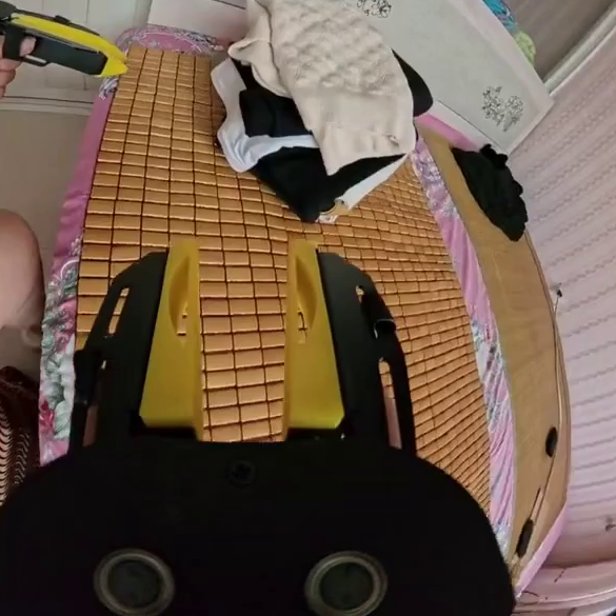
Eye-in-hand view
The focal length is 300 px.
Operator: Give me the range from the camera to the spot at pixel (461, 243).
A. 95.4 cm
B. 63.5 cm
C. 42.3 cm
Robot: A
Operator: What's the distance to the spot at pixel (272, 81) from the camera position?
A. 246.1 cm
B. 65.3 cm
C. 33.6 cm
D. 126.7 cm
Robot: C
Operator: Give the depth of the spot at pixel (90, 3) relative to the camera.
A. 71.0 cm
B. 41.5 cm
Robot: B
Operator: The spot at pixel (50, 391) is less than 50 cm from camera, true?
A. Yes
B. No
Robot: A
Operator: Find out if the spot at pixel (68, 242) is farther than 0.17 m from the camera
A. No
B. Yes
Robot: B
